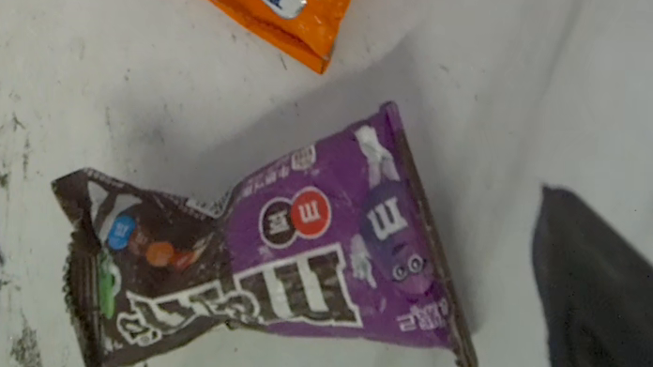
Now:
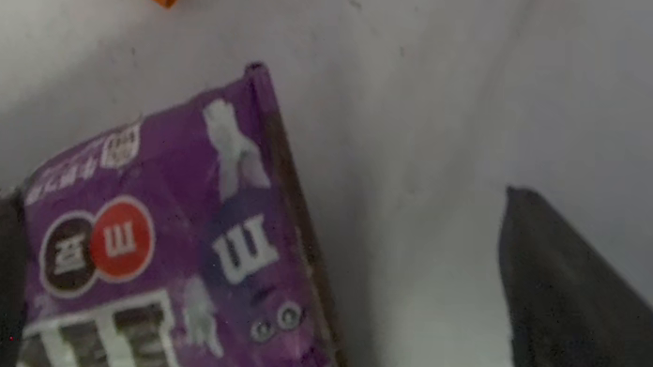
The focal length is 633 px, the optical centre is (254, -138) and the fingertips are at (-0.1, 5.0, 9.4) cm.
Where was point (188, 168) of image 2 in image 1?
[349, 167]
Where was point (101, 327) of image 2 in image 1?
[300, 267]
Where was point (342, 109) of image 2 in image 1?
[438, 137]
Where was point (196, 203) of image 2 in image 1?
[355, 189]
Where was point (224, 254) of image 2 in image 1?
[374, 221]
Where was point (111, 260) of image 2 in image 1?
[305, 225]
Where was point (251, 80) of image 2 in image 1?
[386, 112]
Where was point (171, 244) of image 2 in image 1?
[341, 215]
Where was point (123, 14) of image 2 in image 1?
[288, 80]
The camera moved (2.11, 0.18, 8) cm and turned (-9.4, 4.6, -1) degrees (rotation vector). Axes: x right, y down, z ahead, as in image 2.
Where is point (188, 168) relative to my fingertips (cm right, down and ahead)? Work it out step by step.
Same point in image 1: (349, 167)
Lens distortion: small, but non-square pixels can throw off triangulation
Depth by eye ≈ 10.4 cm
Right of the camera ≈ -1.1 cm
Down from the camera ≈ 4.7 cm
Offset = (right, down, depth) − fingertips = (-1.1, 4.7, 10.4) − (-0.1, 5.0, 9.4) = (-1.0, -0.3, 1.0) cm
Between the fingers? maybe
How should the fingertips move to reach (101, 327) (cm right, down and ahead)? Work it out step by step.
Same point in image 1: (300, 267)
Lens distortion: small
With the camera's turn undone = (300, 267) rotated by (9.4, -4.6, 1) degrees = (242, 133)
Shift in y = 133 − 327 = -194 px
Pixels from centre = 133 − (-138) = 271 px
Depth = (focal length × move down − pixels from centre × move ahead) ÷ shift = (633 × 0.18 − 271 × 8) ÷ (-194) = (113.94 − 2168) ÷ (-194) = -2054.06 ÷ (-194) = 10.6 cm
Right of the camera ≈ -2.6 cm
Down from the camera ≈ 7.3 cm
Offset = (right, down, depth) − fingertips = (-2.6, 7.3, 10.6) − (-0.1, 5.0, 9.4) = (-2.5, 2.3, 1.2) cm
Between the fingers? no
